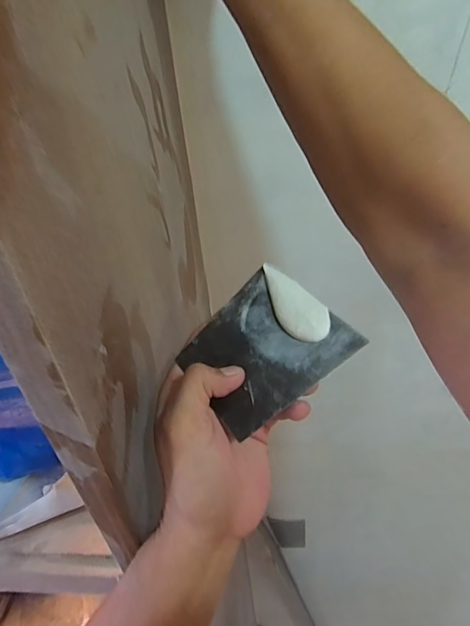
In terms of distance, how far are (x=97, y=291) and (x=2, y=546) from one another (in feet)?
0.779

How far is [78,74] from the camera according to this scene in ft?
0.669

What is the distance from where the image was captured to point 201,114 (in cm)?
42.0

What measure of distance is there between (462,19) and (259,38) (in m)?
0.214

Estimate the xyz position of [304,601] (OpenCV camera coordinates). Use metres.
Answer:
(0.169, 0.700, 1.026)

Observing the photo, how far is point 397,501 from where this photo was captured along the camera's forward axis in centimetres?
81.9

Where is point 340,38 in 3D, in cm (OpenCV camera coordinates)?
(6.0, -15.8, 24.3)

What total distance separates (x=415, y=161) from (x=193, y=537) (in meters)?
0.245

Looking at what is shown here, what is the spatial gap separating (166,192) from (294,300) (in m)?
0.155

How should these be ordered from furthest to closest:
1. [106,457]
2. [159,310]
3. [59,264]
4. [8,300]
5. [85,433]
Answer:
[159,310] → [106,457] → [85,433] → [59,264] → [8,300]

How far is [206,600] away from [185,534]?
0.057 m

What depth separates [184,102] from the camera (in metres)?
0.415

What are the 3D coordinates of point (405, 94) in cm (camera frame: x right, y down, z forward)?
(9.4, -12.1, 23.4)

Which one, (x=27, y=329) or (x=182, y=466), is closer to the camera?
(x=27, y=329)

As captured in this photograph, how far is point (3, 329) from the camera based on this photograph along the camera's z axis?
16.3cm

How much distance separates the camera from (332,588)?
3.201 feet

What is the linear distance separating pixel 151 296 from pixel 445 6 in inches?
13.57

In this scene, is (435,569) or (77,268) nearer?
(77,268)

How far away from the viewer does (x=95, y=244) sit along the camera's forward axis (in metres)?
0.216

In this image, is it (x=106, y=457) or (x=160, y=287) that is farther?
(x=160, y=287)

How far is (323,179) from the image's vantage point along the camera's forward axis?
28.4 centimetres

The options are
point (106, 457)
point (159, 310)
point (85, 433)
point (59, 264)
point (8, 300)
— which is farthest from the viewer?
point (159, 310)

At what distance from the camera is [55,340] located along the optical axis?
175 millimetres
